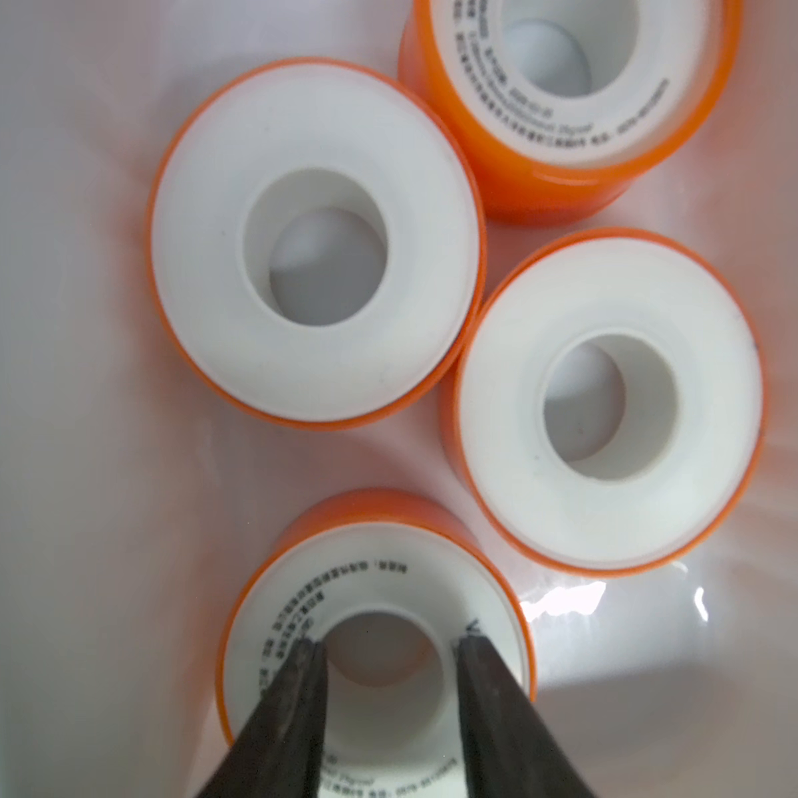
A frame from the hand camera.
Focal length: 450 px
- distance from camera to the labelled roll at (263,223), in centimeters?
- Around 9.9 centimeters
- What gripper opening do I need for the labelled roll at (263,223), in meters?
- Around 0.069 meters
